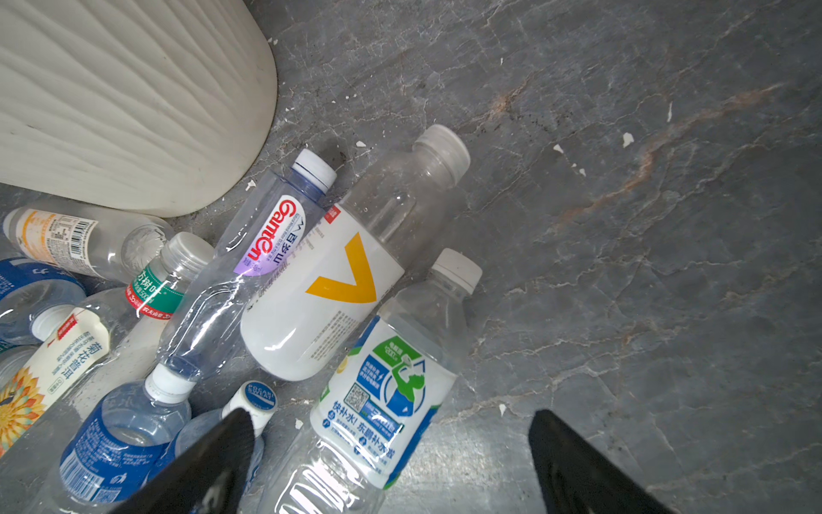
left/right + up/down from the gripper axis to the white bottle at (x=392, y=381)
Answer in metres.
0.001m right, then 0.042m down.
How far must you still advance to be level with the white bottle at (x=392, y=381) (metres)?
0.053m.
